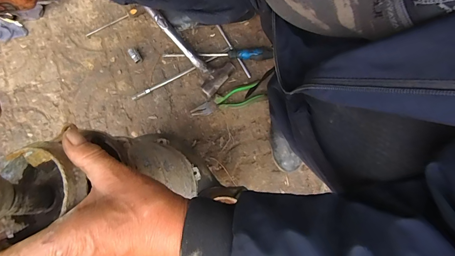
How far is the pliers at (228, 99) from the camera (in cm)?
70.6
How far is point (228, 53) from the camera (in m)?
0.71
